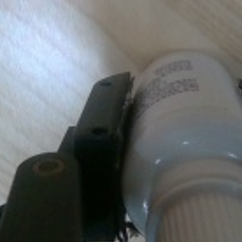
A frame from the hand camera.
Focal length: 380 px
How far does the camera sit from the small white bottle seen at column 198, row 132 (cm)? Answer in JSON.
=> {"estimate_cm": 6.9}
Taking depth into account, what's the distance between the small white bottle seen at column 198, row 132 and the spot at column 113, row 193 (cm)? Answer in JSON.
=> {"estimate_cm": 2.1}
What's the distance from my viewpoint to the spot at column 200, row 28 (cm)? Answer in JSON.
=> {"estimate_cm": 10.8}
